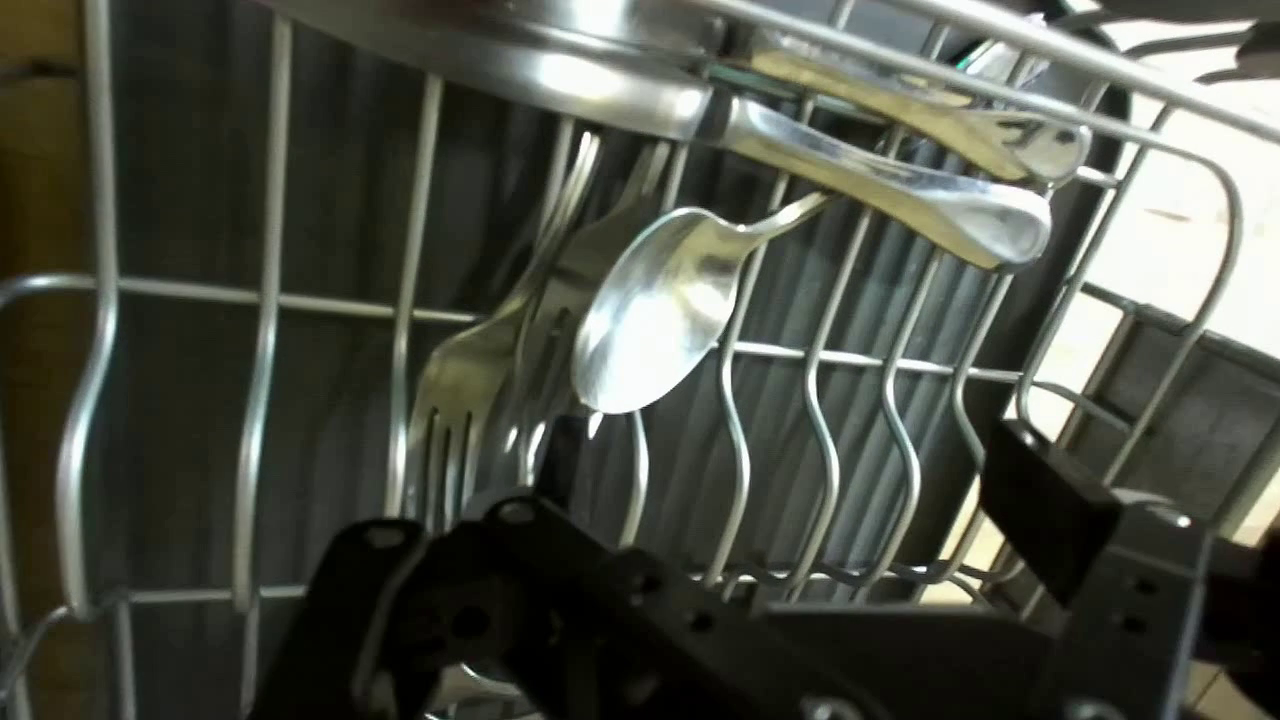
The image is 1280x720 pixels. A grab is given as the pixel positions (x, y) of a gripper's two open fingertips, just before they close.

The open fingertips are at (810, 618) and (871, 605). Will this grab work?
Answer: No

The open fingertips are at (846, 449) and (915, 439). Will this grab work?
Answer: Yes

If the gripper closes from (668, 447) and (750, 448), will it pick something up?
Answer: Yes

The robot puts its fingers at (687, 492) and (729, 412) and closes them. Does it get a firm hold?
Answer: No

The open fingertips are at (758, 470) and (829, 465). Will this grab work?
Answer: Yes

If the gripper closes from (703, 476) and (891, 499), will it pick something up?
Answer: No

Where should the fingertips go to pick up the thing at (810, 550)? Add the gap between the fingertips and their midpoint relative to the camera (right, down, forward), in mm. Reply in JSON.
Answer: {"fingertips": [[737, 466], [847, 471]], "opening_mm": 43, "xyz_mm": [48, 35, 240]}

